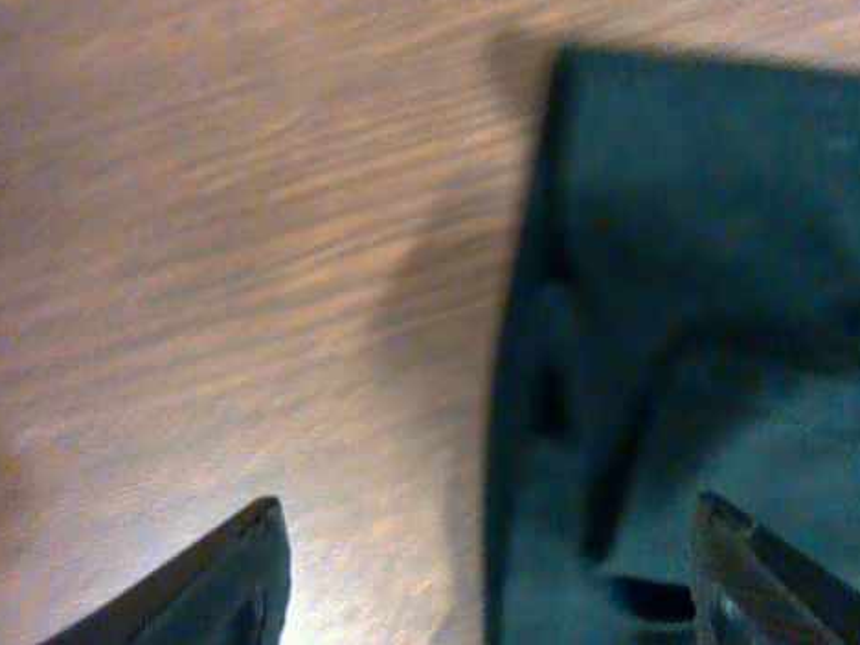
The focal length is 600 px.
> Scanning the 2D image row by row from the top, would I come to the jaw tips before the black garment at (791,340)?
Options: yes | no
no
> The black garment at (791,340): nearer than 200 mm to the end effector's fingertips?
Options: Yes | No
Yes
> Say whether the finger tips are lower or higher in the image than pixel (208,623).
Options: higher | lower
higher
